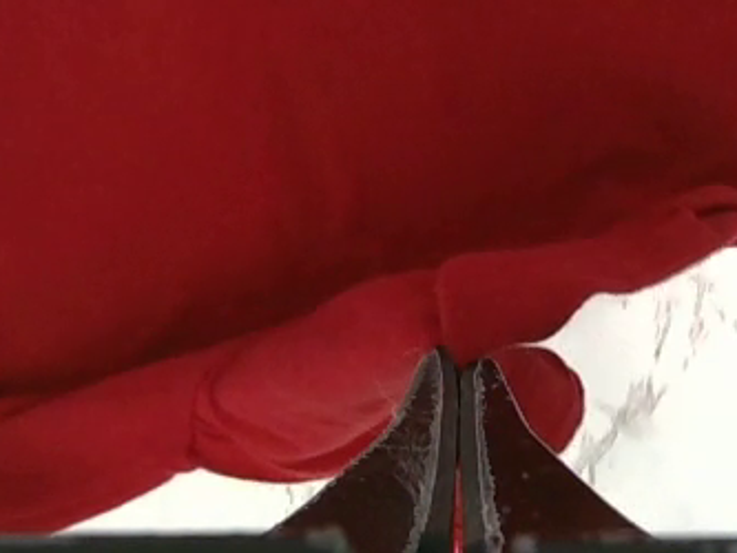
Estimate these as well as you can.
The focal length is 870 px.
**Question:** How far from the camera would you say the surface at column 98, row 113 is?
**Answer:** Approximately 37.4cm.

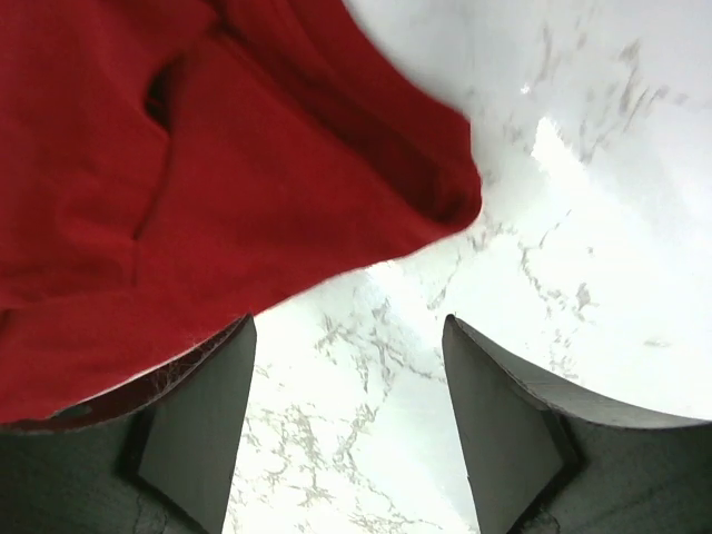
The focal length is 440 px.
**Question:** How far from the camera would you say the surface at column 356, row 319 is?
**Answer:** Approximately 23.1cm.

